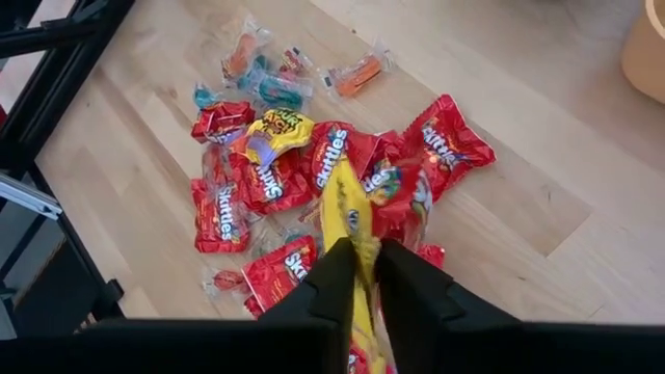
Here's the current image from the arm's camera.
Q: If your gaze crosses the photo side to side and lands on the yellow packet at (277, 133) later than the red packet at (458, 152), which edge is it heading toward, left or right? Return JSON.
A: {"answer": "left"}
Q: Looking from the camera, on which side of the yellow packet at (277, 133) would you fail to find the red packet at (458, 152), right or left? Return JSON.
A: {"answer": "left"}
